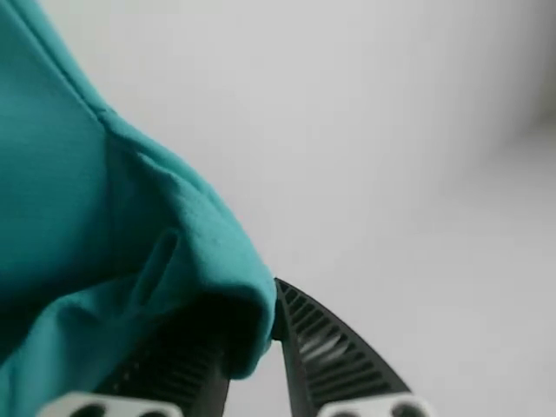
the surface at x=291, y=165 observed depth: 42.0 centimetres.
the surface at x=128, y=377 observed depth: 8.2 centimetres.
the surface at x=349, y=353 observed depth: 9.2 centimetres.
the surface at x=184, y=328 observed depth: 10.2 centimetres.
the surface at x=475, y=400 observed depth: 45.0 centimetres.
